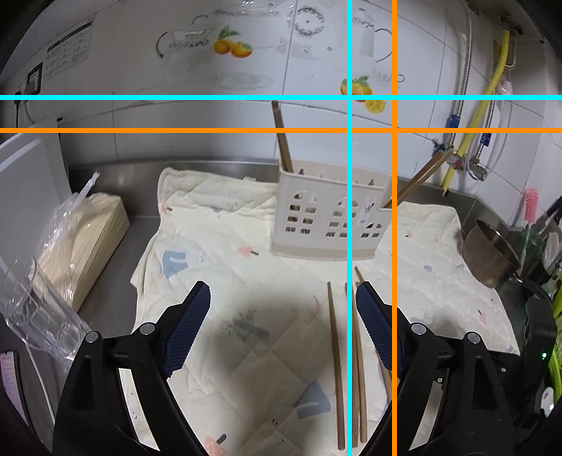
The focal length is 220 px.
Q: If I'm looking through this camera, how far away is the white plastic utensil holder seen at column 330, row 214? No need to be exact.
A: 30 cm
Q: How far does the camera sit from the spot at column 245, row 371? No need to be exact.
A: 19 cm
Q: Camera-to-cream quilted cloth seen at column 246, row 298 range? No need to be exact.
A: 27 cm
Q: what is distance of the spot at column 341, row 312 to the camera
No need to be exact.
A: 27 cm
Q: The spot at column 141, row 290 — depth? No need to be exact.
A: 24 cm
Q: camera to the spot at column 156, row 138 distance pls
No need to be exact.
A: 33 cm
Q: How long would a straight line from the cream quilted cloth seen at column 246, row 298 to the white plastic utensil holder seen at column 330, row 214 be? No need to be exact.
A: 16 cm
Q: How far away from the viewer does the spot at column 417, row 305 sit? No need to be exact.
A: 29 cm
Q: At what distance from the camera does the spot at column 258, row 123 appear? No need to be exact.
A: 35 cm
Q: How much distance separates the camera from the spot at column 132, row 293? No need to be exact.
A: 25 cm
